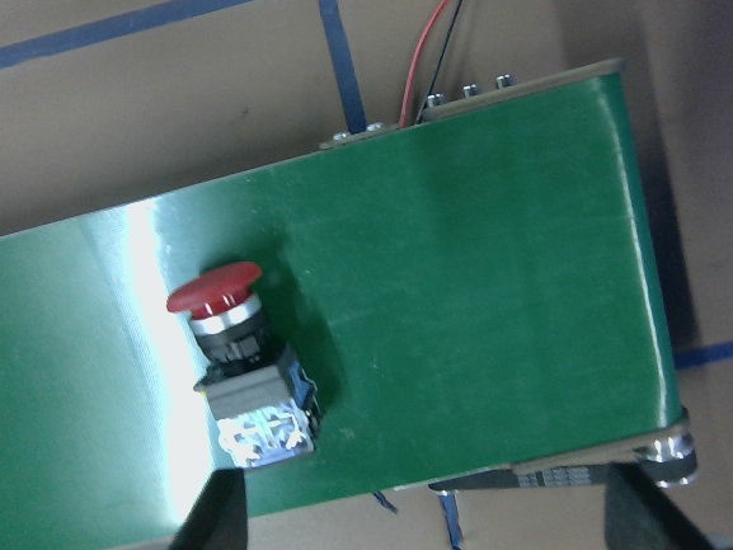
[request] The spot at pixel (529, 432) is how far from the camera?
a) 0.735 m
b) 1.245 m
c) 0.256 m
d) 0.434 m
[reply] c
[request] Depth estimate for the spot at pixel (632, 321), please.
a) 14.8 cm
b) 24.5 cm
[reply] b
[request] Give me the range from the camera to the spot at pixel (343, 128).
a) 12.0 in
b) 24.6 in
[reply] a
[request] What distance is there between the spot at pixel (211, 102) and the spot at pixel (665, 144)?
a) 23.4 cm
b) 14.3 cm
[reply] a
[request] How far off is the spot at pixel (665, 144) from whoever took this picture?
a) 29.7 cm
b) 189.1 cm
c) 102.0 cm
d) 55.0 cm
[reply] a
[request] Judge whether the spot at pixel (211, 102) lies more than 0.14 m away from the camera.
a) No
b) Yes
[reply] b
